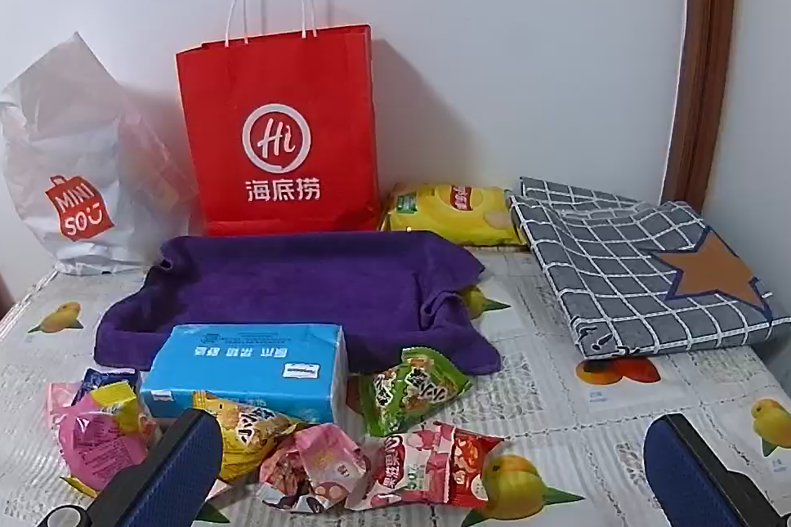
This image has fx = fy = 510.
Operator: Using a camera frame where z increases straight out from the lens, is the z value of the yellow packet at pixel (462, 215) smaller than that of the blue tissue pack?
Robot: No
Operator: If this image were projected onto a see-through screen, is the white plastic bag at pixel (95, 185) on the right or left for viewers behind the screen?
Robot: Right
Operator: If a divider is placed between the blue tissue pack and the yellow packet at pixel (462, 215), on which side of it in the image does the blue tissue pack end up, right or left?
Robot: Left
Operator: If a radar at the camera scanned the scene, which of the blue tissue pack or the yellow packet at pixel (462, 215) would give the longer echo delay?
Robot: The yellow packet
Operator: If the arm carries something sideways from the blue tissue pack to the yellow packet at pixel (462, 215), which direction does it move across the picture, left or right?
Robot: Right
